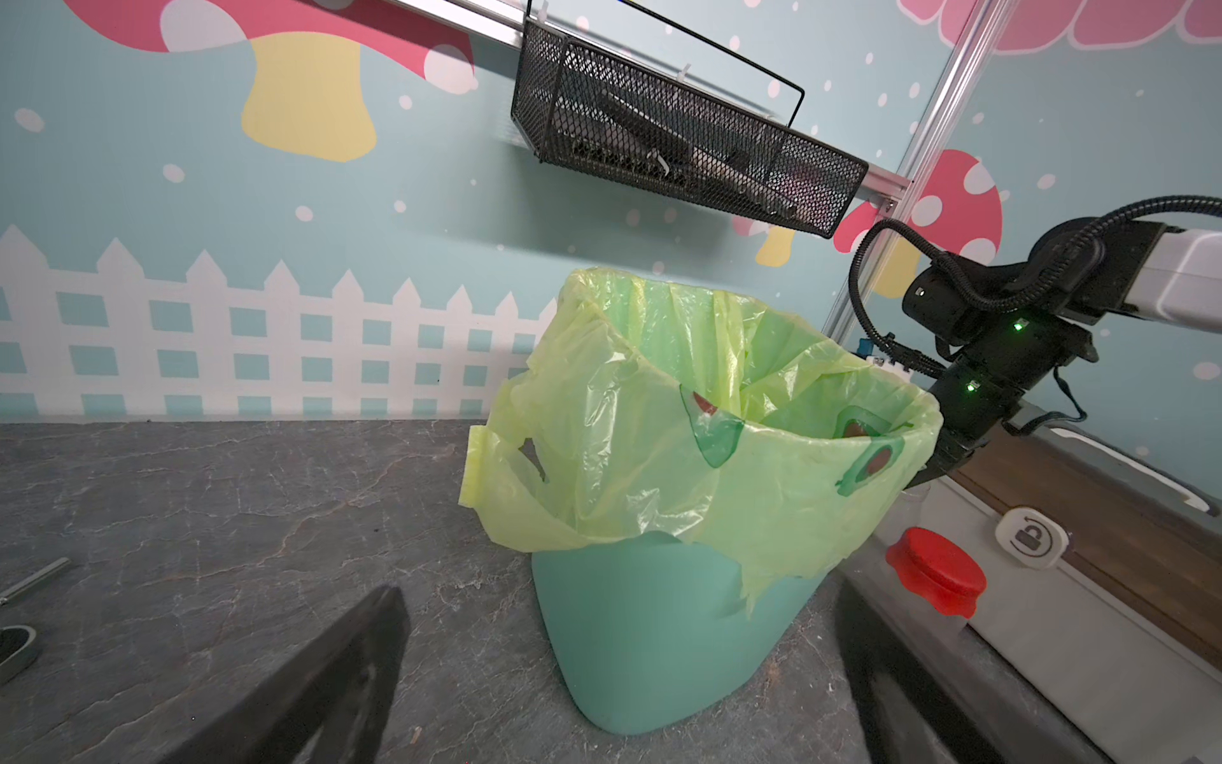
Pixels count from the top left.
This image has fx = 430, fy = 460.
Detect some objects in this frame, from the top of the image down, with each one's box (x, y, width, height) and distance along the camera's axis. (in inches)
black mesh basket: [511, 4, 357, 233]; 13.1 in
green plastic bag: [460, 268, 482, 339]; 7.0 in
white lock tag: [995, 507, 74, 62]; 17.0 in
red round lid: [886, 527, 101, 91]; 14.1 in
green trash can: [533, 532, 290, 203]; 9.7 in

